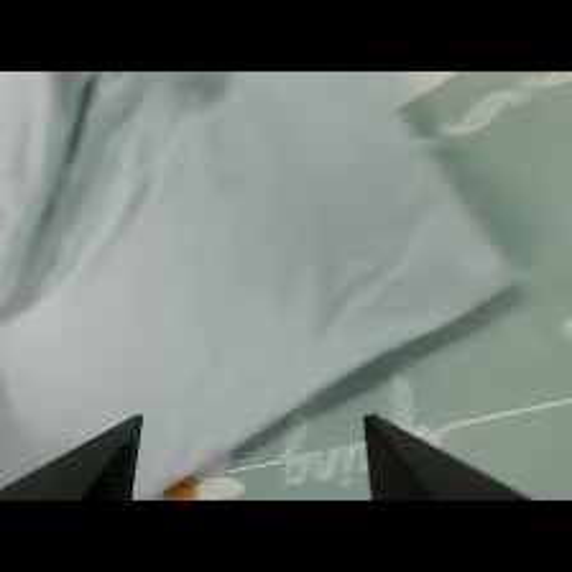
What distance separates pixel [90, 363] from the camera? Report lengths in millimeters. 424 millimeters or so.
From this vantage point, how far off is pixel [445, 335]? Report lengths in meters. The depth is 0.261 meters.
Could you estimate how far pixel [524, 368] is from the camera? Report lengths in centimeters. Around 24.3 centimeters.
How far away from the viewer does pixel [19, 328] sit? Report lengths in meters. Looks like 0.473 meters.
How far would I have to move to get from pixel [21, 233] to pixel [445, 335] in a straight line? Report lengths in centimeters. roughly 32.4 centimeters
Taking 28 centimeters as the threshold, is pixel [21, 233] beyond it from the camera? Yep
